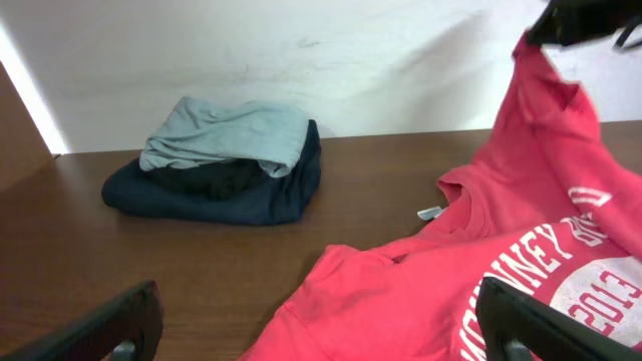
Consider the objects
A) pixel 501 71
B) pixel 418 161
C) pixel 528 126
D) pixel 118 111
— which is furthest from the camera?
pixel 118 111

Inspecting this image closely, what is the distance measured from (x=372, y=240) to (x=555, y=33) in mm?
332

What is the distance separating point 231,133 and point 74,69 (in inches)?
14.76

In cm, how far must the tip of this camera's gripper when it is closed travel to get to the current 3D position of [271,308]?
22.2

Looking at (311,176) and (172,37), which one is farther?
(172,37)

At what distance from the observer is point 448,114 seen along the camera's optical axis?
1.961 feet

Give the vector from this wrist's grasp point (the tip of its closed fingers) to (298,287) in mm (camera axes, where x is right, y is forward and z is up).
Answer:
(-21, 219, -69)

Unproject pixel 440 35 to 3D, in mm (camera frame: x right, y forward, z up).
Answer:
(196, 530, 239)

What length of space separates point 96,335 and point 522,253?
32.9 centimetres

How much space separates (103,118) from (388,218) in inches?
22.51

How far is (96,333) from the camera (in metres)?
0.068

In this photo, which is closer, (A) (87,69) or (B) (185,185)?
(B) (185,185)

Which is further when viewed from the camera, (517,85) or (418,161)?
(418,161)

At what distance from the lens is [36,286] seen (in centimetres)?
34.2

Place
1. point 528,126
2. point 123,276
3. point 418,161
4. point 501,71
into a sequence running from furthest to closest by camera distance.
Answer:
point 501,71 → point 418,161 → point 528,126 → point 123,276

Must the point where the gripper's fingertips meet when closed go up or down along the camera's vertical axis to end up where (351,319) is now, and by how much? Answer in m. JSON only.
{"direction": "down", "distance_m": 0.078}

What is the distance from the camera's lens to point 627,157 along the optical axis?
1.574 ft

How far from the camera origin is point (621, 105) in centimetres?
58.1

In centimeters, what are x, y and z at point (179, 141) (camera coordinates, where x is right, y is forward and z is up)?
(-18.8, 42.8, 5.2)

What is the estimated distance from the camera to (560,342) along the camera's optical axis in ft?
0.209

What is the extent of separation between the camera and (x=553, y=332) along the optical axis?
0.065 metres

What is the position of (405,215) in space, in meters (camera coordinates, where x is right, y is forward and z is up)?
(0.104, 0.400, -0.042)

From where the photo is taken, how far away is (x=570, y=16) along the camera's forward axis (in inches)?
13.83

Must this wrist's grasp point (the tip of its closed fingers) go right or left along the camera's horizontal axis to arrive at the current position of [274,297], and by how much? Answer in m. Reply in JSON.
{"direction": "left", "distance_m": 0.043}

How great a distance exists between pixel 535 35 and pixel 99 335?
0.518 meters

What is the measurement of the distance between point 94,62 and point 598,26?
0.729 meters

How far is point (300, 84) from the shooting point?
1.897 ft
